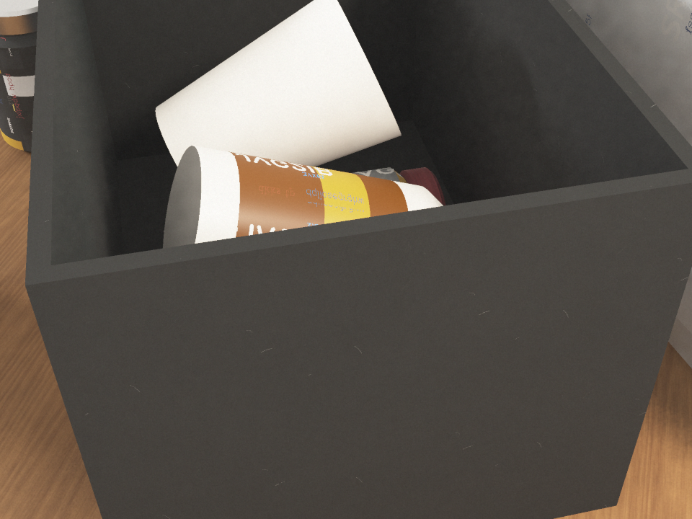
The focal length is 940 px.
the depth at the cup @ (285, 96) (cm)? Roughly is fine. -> 40 centimetres
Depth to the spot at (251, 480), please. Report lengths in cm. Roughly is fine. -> 33 centimetres
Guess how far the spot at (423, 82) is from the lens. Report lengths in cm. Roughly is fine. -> 56 centimetres
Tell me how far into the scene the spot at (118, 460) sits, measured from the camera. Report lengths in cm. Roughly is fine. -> 30 centimetres
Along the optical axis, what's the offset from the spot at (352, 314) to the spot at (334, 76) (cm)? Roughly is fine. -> 12 centimetres
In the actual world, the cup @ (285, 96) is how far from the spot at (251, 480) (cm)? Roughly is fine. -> 17 centimetres
